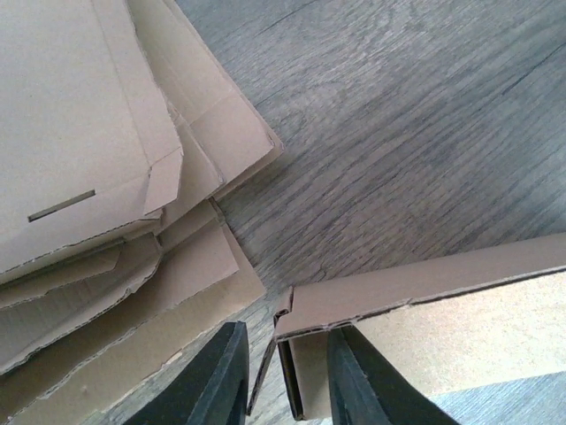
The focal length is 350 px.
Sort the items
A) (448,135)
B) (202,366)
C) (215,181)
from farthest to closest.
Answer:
1. (448,135)
2. (215,181)
3. (202,366)

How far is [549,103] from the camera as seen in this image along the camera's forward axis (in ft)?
0.788

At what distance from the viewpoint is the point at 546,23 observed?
24.6 cm

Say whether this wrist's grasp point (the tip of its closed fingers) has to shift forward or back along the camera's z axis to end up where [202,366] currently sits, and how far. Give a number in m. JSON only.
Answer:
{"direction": "back", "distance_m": 0.027}

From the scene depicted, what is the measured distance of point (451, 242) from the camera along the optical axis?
0.232 meters

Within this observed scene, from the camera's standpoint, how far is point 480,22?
0.248 metres

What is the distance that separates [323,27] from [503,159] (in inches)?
6.22

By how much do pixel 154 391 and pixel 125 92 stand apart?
199 mm

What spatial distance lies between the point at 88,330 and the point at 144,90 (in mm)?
148

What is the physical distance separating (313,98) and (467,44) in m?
0.118

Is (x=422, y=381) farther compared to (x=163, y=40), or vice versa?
(x=163, y=40)

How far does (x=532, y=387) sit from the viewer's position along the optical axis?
0.221 metres

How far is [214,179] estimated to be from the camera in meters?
0.215

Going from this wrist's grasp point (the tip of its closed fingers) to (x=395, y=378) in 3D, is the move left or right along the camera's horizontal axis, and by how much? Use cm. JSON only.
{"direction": "right", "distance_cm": 1.9}

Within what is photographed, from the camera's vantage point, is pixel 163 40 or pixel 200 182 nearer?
pixel 200 182

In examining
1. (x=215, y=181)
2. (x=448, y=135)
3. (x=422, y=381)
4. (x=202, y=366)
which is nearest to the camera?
(x=202, y=366)

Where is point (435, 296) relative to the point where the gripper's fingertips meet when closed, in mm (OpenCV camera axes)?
(44, -11, 7)

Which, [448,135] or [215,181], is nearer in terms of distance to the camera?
[215,181]

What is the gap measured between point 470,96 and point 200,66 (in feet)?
0.626

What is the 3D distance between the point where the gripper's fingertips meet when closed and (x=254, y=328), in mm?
142

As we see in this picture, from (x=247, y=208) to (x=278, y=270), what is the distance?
0.154 ft

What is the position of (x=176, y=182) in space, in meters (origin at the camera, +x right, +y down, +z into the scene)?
(-0.062, -0.019, 0.196)

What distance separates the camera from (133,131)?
0.226 m

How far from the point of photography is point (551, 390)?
0.221m

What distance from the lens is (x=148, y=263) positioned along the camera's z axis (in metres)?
0.213

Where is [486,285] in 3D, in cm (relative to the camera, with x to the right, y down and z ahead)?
(5.9, 2.1, 10.1)

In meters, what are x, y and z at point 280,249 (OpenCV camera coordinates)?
(-0.004, 0.023, 0.235)
